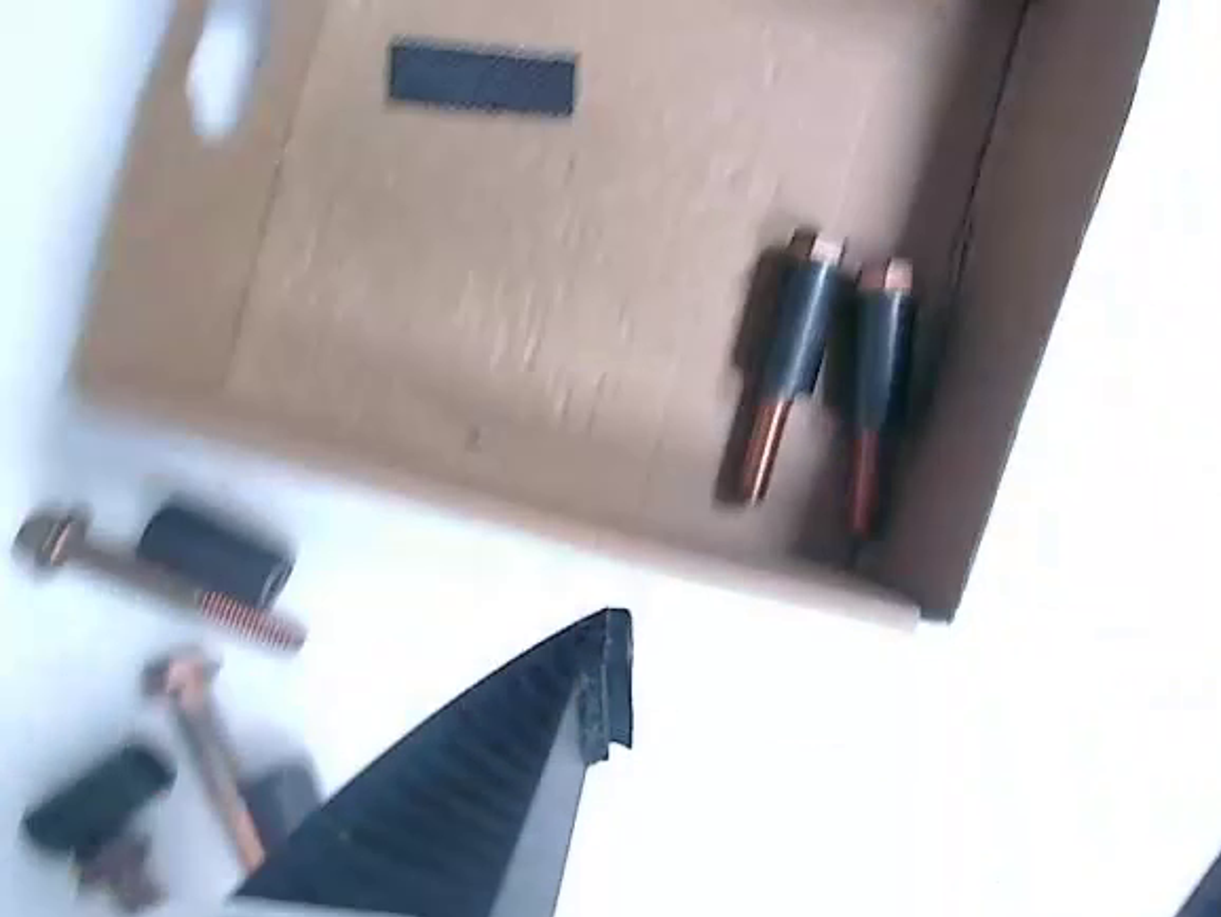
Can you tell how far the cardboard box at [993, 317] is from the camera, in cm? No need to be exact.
24 cm

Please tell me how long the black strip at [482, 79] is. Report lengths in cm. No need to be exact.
5 cm

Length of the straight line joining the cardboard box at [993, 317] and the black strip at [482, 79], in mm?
147 mm

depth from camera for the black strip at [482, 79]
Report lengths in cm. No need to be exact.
25 cm

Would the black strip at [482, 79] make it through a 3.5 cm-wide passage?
yes

